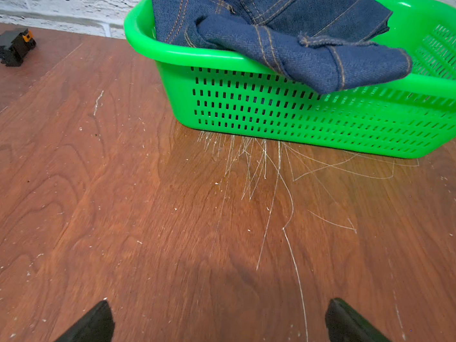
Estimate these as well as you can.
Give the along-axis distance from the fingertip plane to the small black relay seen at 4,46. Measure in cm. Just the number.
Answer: 29.2
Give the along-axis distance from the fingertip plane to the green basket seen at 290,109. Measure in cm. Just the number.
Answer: 15.5
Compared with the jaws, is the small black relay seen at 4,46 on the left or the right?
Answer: left
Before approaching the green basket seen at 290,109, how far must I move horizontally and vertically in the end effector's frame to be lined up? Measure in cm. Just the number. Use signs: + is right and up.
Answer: +6.1, +6.0
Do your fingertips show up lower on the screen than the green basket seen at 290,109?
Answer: yes
